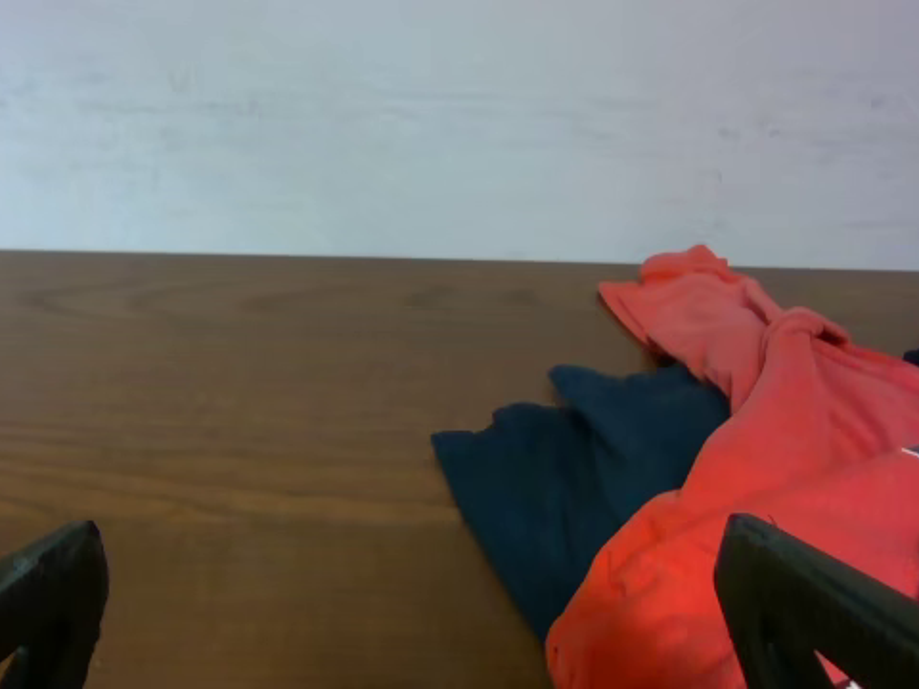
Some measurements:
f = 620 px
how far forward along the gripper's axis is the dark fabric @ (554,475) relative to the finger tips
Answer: 198 millimeters
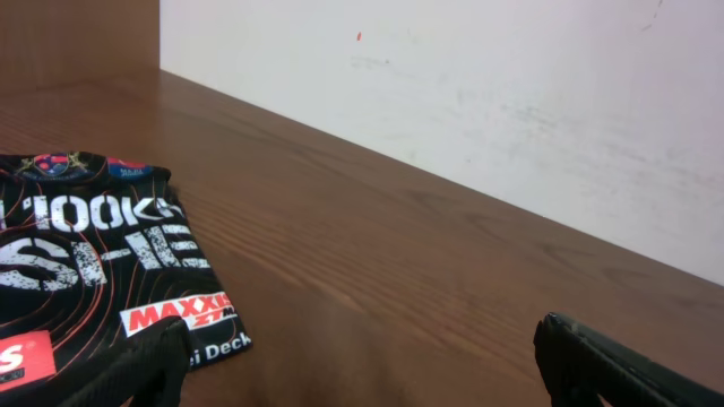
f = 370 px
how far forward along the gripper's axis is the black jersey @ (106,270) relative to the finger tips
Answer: 133 millimeters
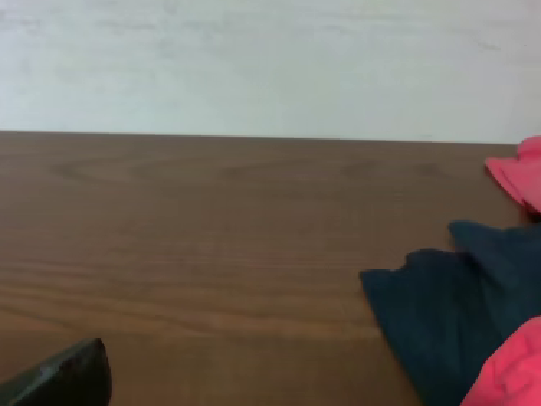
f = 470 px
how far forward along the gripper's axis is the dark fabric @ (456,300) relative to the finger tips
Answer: 200 millimeters
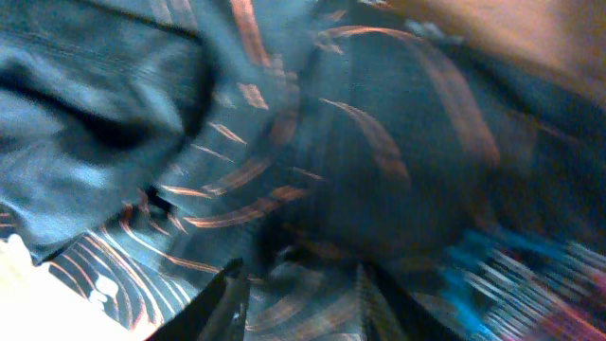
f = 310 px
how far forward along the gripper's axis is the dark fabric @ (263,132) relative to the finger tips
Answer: 25 millimeters
